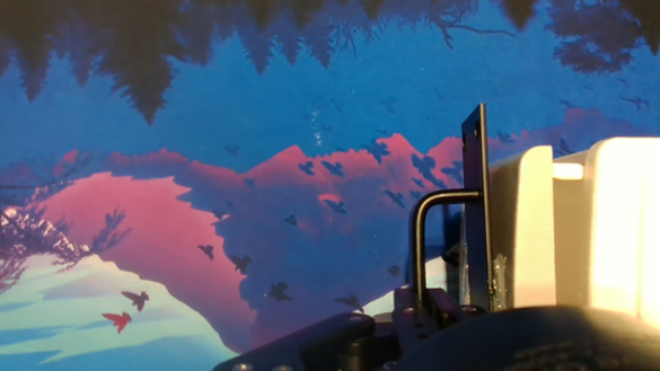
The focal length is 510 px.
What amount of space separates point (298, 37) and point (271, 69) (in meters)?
0.031

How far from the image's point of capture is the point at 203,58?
1.253 ft

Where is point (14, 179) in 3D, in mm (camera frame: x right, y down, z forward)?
(-232, -4, 379)

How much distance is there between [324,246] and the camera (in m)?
0.373

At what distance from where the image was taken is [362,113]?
37.7cm

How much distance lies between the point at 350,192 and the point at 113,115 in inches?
7.25

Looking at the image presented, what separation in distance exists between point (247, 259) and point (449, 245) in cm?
14.8

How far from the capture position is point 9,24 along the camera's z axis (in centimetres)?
38.5

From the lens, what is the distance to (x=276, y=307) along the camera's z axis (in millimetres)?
370

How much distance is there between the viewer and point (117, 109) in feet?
1.248

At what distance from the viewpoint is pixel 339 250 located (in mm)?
372

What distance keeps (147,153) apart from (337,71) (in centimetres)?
15.3

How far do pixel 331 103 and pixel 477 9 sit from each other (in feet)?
0.425

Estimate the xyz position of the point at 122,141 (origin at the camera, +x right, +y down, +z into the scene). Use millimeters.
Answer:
(-153, -32, 379)

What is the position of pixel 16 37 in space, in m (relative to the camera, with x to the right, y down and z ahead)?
(-0.235, -0.111, 0.385)

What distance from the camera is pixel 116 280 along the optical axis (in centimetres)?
37.3

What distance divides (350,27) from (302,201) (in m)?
0.134

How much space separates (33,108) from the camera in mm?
382
